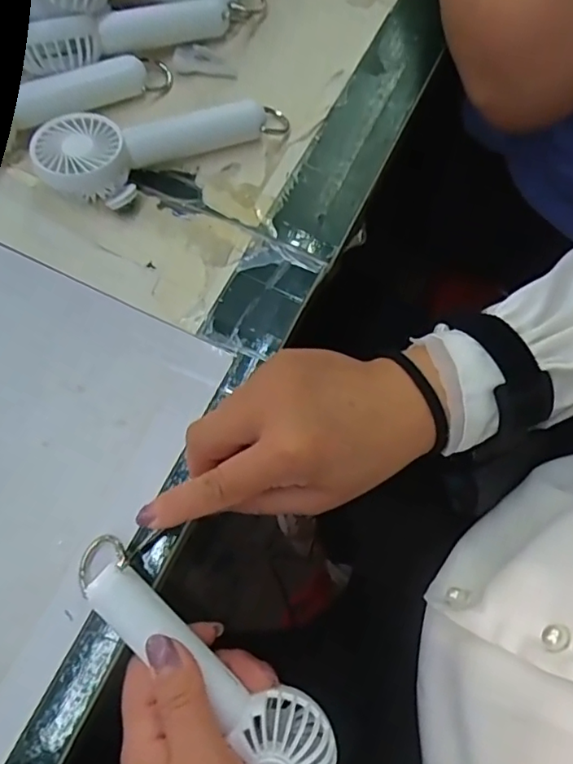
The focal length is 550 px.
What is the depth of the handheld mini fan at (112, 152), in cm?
36.1
